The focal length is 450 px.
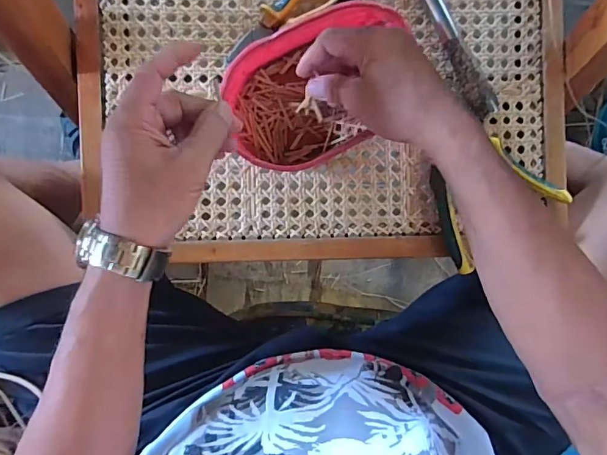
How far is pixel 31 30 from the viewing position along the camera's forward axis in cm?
39.7

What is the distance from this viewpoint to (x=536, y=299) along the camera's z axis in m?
0.317

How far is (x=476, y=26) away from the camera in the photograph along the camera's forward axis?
0.471m

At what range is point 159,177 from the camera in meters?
0.294

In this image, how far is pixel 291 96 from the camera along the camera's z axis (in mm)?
452

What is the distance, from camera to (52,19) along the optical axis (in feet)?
1.378

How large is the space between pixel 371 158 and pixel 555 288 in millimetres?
227

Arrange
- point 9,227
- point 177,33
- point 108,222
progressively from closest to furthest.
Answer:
point 108,222, point 9,227, point 177,33

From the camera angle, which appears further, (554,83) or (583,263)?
(554,83)

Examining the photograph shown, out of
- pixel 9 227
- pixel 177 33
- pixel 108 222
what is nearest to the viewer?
pixel 108 222

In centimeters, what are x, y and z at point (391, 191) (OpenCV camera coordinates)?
(9.3, -3.8, 46.8)

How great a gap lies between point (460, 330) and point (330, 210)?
193 mm

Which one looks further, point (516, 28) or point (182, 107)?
point (516, 28)

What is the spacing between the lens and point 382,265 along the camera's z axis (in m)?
0.940

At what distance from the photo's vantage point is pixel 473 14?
471mm

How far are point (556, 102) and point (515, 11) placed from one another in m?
0.106

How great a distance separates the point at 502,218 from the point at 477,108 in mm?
181

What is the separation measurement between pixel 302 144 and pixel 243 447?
0.924ft

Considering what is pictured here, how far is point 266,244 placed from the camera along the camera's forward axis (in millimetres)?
466

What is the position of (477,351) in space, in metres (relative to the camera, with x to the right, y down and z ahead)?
(0.182, 0.130, 0.464)

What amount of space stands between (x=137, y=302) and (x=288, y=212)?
19.2 cm

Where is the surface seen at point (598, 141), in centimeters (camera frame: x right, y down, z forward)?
(63.5, -18.4, 94.6)
